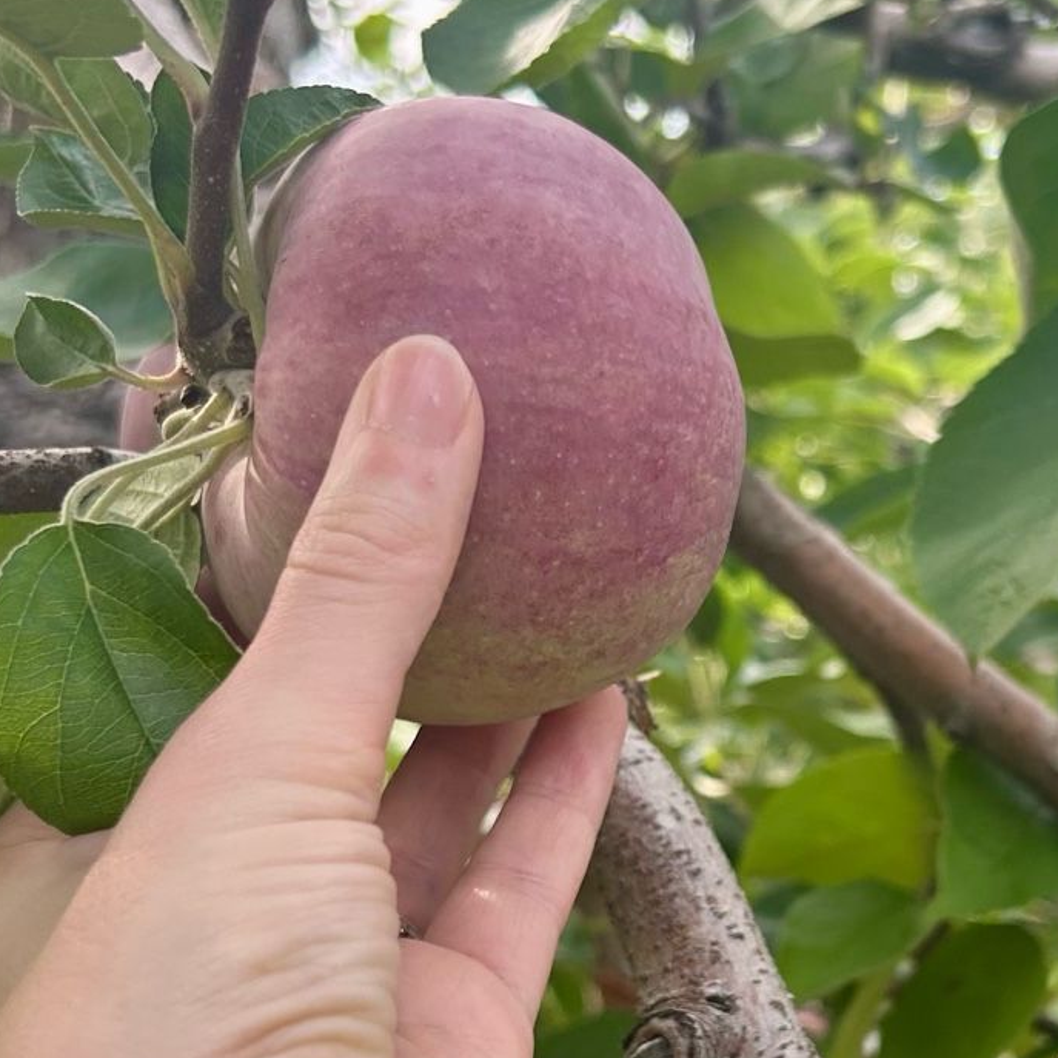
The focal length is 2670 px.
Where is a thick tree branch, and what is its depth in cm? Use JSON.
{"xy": [992, 713], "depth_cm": 49.8}
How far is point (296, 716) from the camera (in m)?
0.28
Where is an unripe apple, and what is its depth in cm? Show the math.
Position in the image: (539, 371)
Edges: (410, 100), (595, 686)
Size in pixels = √((595 − 410)² + (686 − 100)²) = 615 px
Actual size ≈ 7.2 cm
Distance = focal length × actual size / size in pixels = 2670 × 7.2 / 615 = 31.3 cm
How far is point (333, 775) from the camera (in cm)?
28.6
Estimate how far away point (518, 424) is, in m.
0.31
